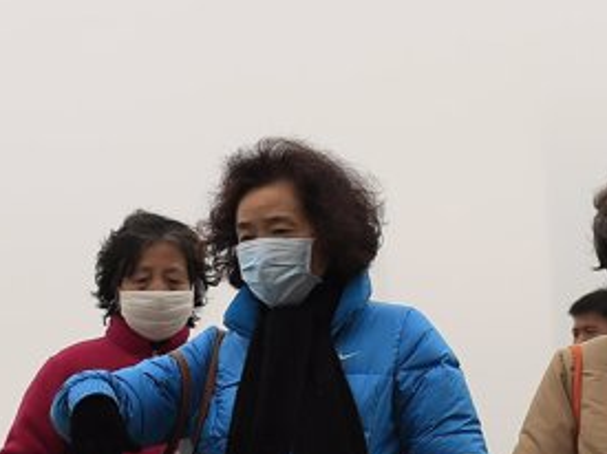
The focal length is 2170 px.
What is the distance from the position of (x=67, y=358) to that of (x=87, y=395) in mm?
1570

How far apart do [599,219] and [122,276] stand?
6.51 feet

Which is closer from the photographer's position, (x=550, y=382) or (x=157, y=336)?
(x=550, y=382)

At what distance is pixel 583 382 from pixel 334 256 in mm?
681

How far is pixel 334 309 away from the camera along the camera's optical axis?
16.2ft

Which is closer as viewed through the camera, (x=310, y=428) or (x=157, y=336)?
(x=310, y=428)

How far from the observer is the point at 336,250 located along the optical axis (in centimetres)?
498

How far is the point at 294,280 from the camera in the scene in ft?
16.2

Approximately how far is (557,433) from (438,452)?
28cm

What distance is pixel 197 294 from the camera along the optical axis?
6383 millimetres

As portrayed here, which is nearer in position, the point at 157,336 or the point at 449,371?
the point at 449,371

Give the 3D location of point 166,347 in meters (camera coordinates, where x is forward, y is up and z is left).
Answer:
(6.32, -0.35, 0.40)

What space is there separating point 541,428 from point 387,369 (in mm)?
382

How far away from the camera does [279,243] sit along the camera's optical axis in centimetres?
494

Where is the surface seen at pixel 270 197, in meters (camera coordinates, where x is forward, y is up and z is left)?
(5.05, 0.07, 0.08)

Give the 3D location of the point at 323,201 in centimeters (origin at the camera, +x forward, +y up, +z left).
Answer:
(502, 6, -5)

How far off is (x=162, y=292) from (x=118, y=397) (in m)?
1.46

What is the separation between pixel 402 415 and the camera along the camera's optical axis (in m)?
4.83

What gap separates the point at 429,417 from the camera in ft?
15.7

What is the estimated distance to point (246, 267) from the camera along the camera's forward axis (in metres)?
4.98

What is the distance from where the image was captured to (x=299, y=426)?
4.72m
